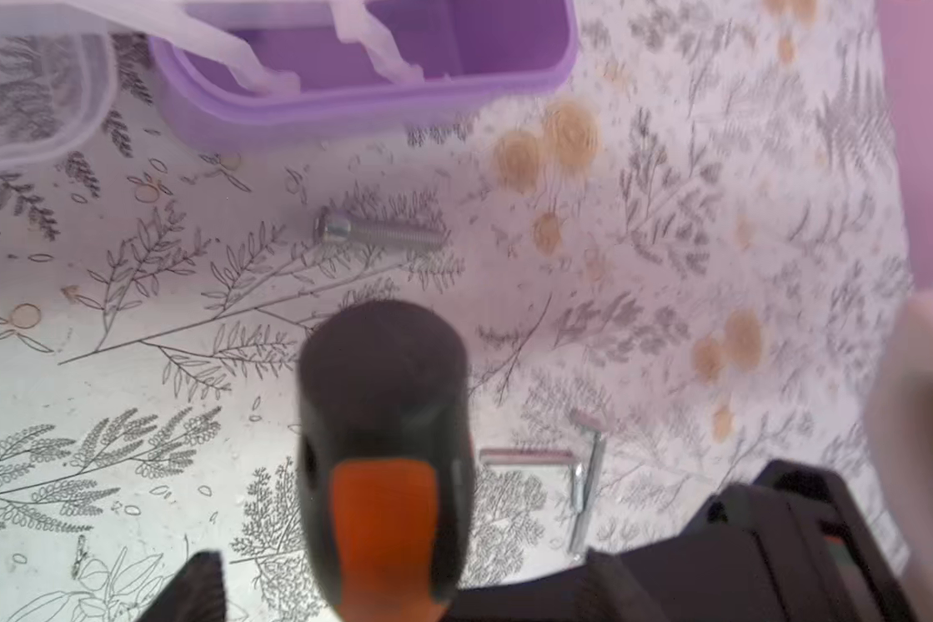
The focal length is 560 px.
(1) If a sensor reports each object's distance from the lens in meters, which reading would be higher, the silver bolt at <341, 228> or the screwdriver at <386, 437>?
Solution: the silver bolt
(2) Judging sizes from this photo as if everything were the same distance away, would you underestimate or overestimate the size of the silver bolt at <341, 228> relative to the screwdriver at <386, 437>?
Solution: underestimate
